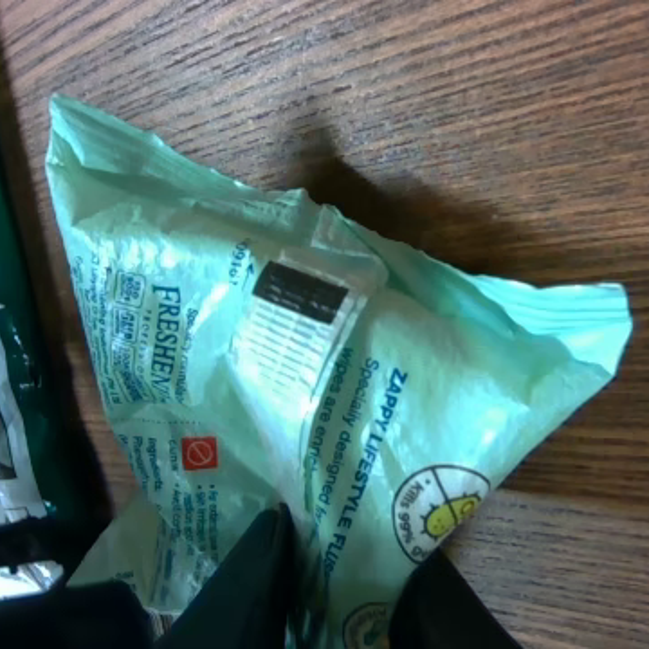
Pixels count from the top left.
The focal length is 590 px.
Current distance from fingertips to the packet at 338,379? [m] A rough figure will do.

0.04

